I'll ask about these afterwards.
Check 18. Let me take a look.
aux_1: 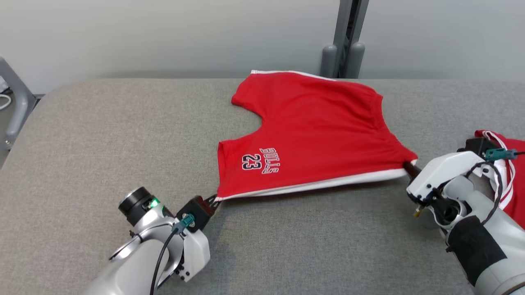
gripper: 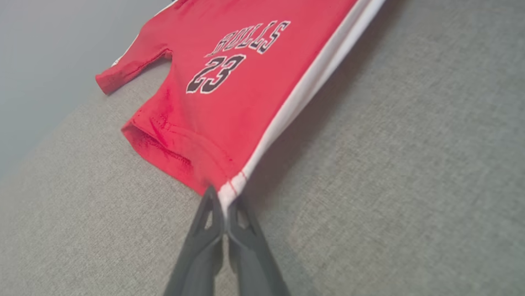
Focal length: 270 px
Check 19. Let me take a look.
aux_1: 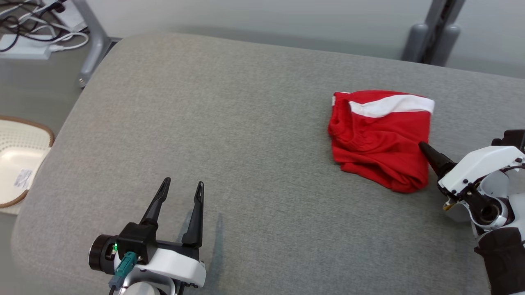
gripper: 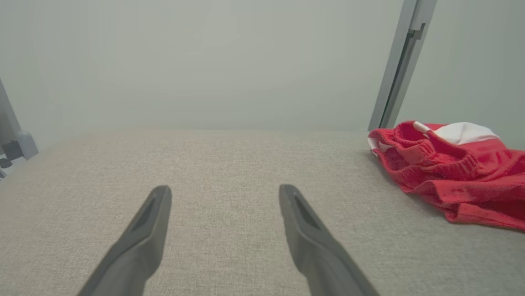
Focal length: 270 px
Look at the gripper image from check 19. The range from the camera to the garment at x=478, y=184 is 25 centimetres.
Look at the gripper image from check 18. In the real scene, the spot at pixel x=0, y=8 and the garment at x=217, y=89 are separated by 49 centimetres, point to point.
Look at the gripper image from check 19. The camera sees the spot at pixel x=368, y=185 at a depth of 30 centimetres.
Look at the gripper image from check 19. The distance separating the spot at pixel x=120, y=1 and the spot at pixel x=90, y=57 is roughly 14 centimetres.
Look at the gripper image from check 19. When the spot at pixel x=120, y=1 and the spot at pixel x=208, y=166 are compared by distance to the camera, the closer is the spot at pixel x=208, y=166.
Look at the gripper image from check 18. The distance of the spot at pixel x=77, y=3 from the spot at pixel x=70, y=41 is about 7 centimetres.
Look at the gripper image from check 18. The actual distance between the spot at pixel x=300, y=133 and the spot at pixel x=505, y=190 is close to 10 centimetres.
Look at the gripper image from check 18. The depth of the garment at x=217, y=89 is 15 centimetres.
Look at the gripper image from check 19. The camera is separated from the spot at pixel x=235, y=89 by 67 centimetres.
